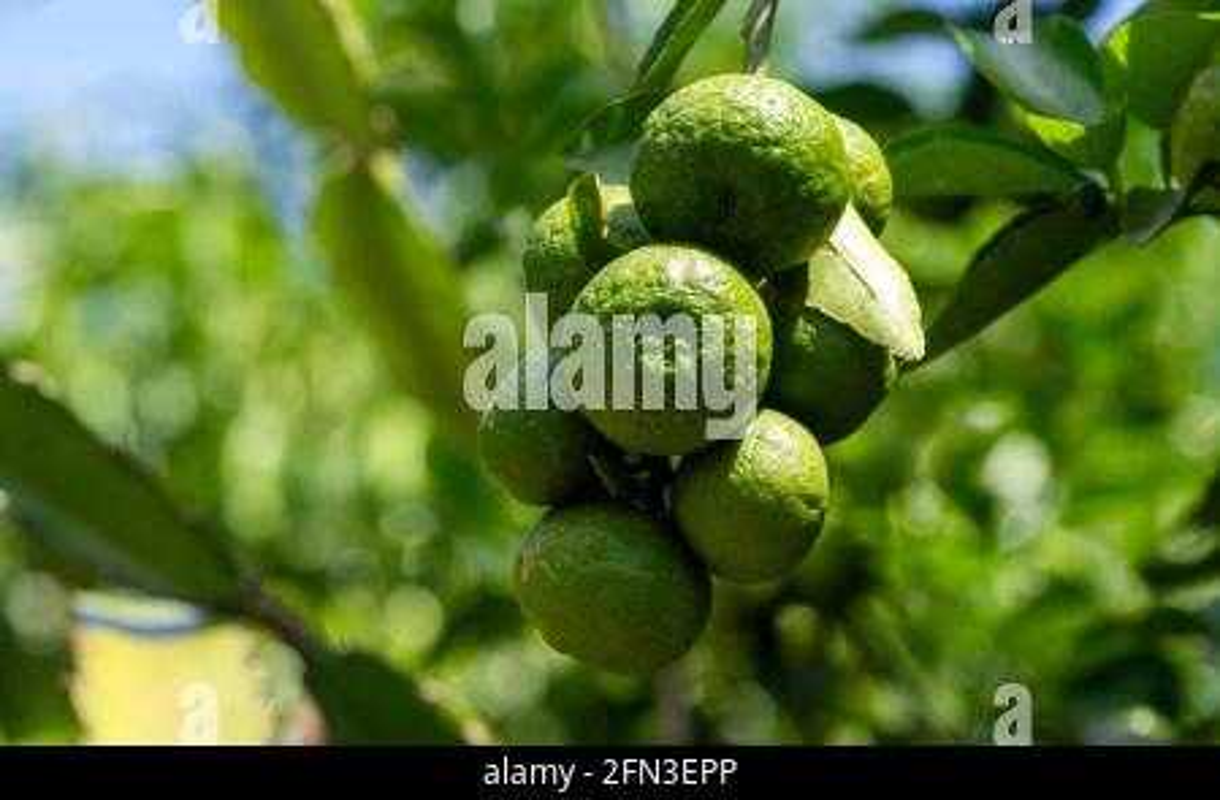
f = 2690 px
Query: Quick one: is the green lime @ (741, 172) under 77 mm wide? True or false?
Result: true
Query: Quick one: is the cluster of green limes @ (665, 462) under 60 mm wide? True or false?
Result: false
Query: Estimate how far from the lens the green lime @ (741, 172) is. Answer in mm. No need to be exact.
Result: 623 mm
